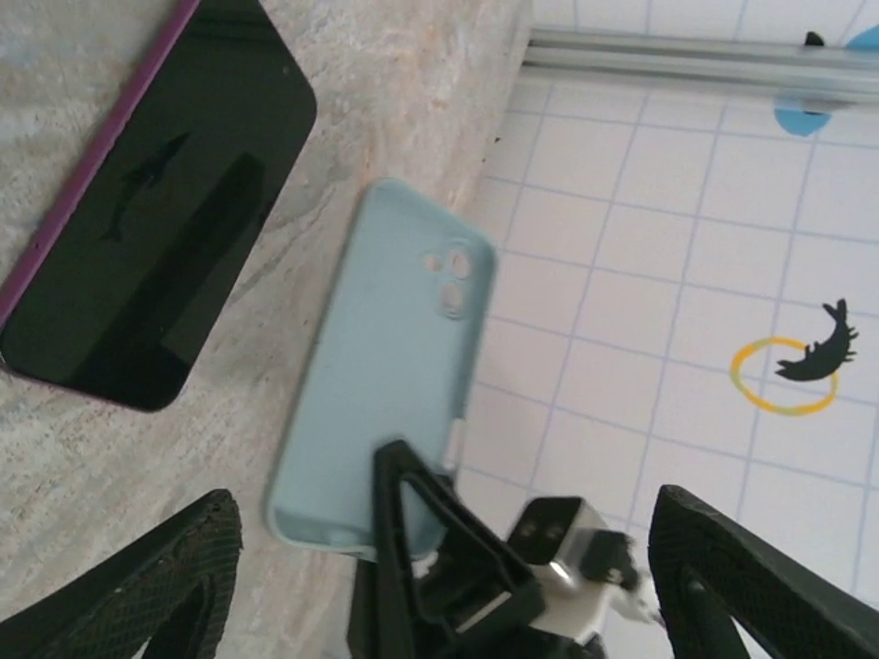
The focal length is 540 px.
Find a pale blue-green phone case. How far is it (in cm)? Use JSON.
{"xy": [389, 376], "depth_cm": 21.6}
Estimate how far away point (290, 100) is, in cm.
21.7
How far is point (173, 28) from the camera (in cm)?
16.5
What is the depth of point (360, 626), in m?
0.203
